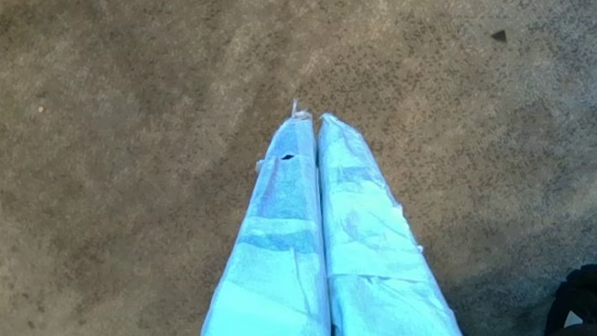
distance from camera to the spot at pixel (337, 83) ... 51 cm
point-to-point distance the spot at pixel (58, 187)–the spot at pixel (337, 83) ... 29 cm
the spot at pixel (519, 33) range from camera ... 52 cm
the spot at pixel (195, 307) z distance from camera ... 55 cm
